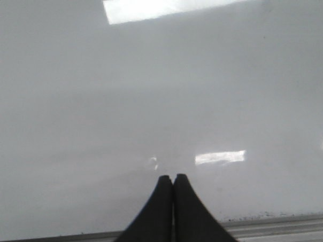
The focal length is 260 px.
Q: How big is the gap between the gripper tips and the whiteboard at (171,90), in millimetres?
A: ~61 millimetres
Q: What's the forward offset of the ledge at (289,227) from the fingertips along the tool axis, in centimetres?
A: ~2.2 centimetres
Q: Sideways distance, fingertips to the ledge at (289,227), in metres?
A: 0.066 metres right
